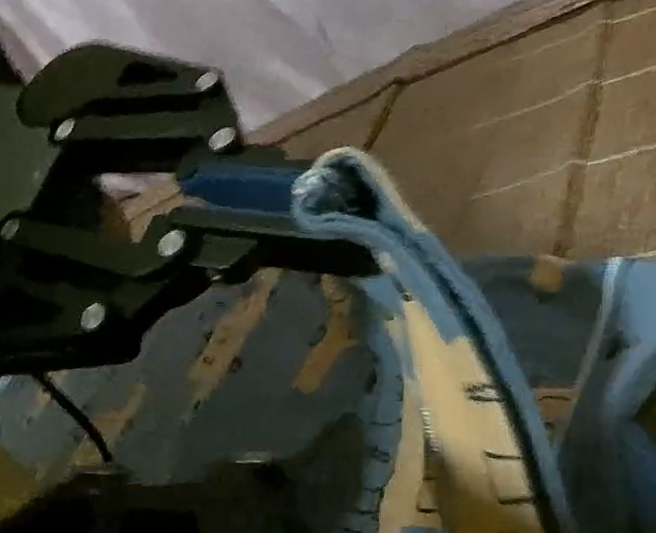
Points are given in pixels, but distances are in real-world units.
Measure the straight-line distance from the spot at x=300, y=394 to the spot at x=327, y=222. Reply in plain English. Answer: That's roughly 152 mm.
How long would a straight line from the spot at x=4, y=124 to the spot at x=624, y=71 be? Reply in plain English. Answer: It's about 262 mm.
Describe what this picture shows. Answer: A black robotic gripper pinches the edge of a blue and yellow patterned fabric, with more of the fabric below and a brown surface with pale lines and a pale cloth-like area behind.
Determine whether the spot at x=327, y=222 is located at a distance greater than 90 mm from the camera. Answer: yes
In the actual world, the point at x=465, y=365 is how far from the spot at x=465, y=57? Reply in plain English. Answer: Straight line: 348 mm.
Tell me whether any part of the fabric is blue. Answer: Yes, part of it is blue.
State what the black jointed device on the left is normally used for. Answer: It is a gripper, normally used for grasping and holding objects.
